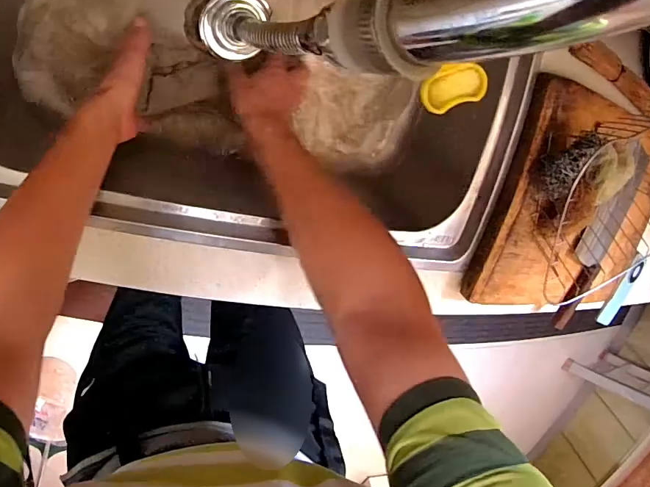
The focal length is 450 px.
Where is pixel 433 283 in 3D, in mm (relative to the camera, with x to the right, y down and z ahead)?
(147, 56, 592)

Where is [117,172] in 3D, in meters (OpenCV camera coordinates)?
(-0.261, -0.087, 0.521)

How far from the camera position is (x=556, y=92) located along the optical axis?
48.3 cm

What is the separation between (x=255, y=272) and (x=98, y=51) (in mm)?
355

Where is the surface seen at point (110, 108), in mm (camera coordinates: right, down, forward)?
(-205, -129, 384)

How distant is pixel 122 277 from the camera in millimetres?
480

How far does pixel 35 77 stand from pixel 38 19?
8.0cm

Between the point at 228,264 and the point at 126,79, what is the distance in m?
0.230

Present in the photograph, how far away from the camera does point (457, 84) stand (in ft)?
0.458

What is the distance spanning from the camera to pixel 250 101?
464 millimetres

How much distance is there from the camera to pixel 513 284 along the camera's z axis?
610 mm

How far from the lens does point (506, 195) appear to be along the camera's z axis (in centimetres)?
53.7

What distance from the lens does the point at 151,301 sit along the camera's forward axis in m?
0.679

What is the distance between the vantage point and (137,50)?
1.291 ft

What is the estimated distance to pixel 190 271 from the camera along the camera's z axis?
0.491m
